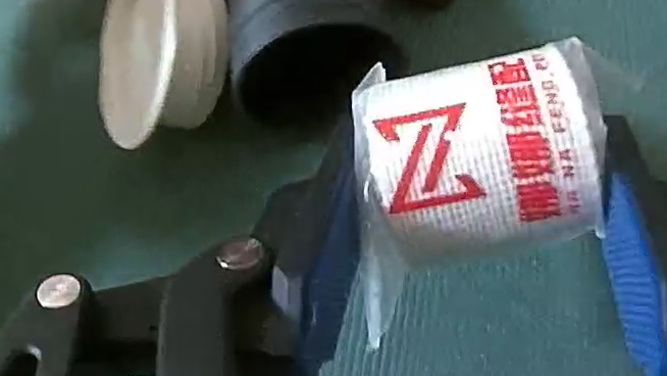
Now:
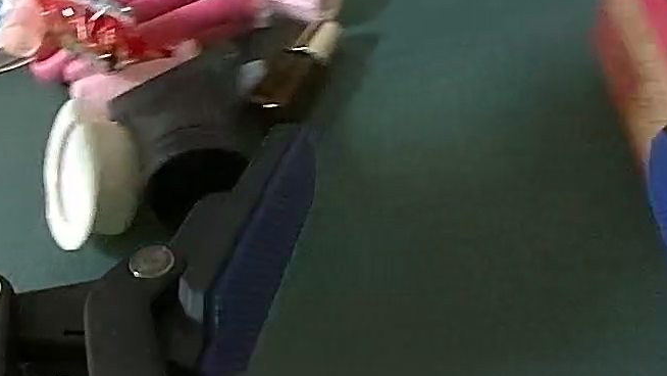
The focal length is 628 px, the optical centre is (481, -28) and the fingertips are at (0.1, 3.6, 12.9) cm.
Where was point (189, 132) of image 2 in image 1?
out of view
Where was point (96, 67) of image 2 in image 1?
out of view
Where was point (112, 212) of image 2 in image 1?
[188, 99]
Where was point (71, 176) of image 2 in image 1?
[138, 48]
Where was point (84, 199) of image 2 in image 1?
[152, 81]
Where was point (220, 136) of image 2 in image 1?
[348, 5]
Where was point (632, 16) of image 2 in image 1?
out of view
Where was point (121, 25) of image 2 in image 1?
out of view
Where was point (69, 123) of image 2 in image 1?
out of view
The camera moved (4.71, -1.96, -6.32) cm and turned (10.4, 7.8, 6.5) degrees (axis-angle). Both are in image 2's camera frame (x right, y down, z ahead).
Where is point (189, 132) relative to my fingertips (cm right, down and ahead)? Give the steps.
Match in image 1: out of view, so can't triangulate
Depth ≈ 21.3 cm
Right of the camera ≈ -11.0 cm
Down from the camera ≈ 6.0 cm
Offset = (right, down, depth) - fingertips = (-11.0, 6.0, 21.3) - (0.1, 3.6, 12.9) = (-11.1, 2.4, 8.4) cm
Between the fingers? no
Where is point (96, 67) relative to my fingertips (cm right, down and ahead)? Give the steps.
Match in image 1: out of view, so can't triangulate
Depth ≈ 27.3 cm
Right of the camera ≈ -19.6 cm
Down from the camera ≈ 4.9 cm
Offset = (right, down, depth) - fingertips = (-19.6, 4.9, 27.3) - (0.1, 3.6, 12.9) = (-19.7, 1.3, 14.4) cm
Between the fingers? no
